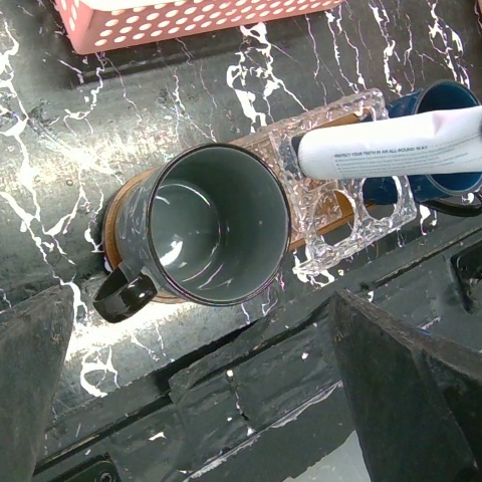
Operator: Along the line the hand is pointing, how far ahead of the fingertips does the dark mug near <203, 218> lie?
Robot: 139 millimeters
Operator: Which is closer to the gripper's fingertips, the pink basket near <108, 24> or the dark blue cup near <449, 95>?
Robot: The pink basket
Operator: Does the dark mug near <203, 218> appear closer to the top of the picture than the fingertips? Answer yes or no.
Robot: Yes
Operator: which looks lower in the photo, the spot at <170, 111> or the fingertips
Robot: The fingertips
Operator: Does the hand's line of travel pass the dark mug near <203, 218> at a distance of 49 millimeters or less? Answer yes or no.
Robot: No
